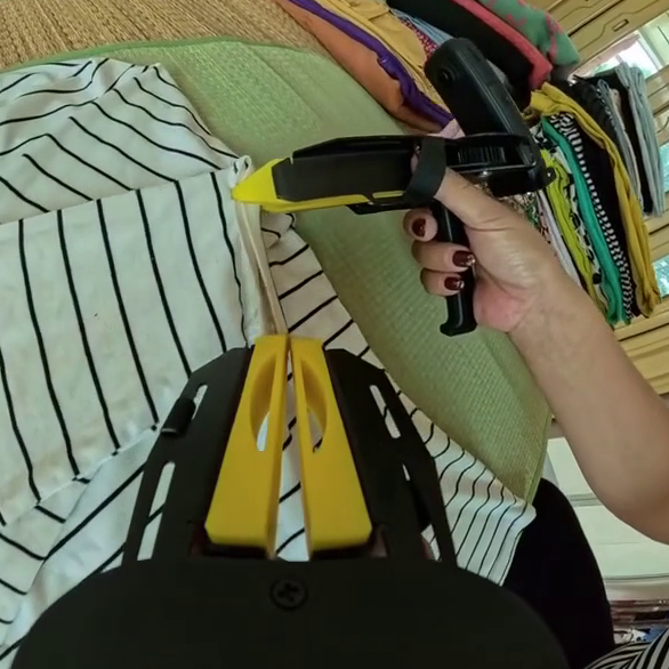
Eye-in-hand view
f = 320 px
For the spot at <320, 604> and the spot at <378, 517>, which is farther from the camera?
1: the spot at <378, 517>
2: the spot at <320, 604>
1

The spot at <158, 596> and the spot at <339, 543>: how much farther off is the second one?
2.1 centimetres

What's the depth to the spot at <285, 574>?
1: 1.1 centimetres
2: 2.3 centimetres
3: 9.7 centimetres
4: 4.7 centimetres
4

Out of the spot at <327, 522> and the spot at <336, 630>, which is closer in?
1: the spot at <336, 630>
2: the spot at <327, 522>
1

What's the spatial distance between the spot at <336, 630> and the spot at <158, 596>?
3.2 centimetres

How distant is the spot at <285, 574> from the spot at <327, 522>?
1.8 centimetres

